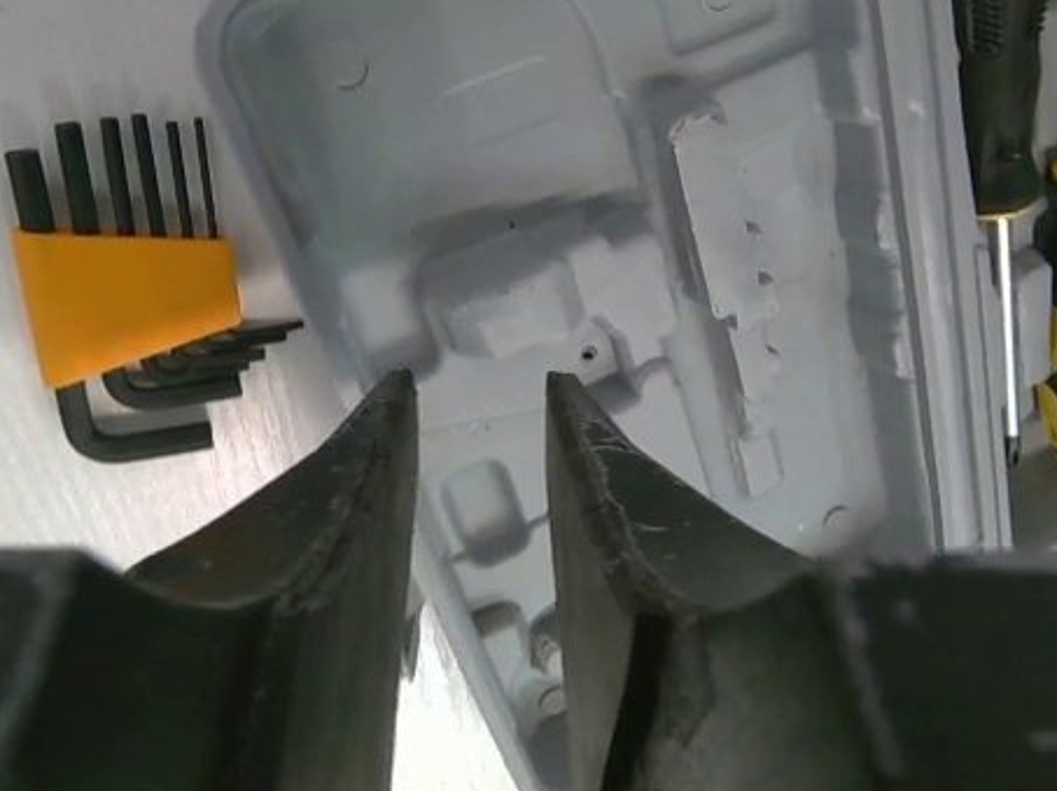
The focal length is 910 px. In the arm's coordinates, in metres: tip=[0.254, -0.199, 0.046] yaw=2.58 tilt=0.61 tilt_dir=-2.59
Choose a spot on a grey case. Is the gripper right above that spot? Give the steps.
Grey case: at (612, 122)
Going straight down, the gripper lands at: (426, 320)
Gap right in the picture: about 0.040 m
Gap up in the picture: about 0.037 m
Picture right, in the arm's axes = (cos(yaw), sin(yaw)) = (cos(2.58), sin(2.58)) = (-0.846, 0.533)
Picture up, in the arm's axes = (-sin(yaw), cos(yaw)) = (-0.533, -0.846)
Move = gap right * picture right + gap up * picture up = 0.040 * (-0.846, 0.533) + 0.037 * (-0.533, -0.846) = (-0.054, -0.010) m
New position = tip + move = (0.254, -0.199) + (-0.054, -0.010) = (0.200, -0.209) m
Distance to move = sqrt((-0.054)^2 + (-0.010)^2) = 0.055 m
Lined up (within 0.02 m)? 0.055 >= 0.02, so no
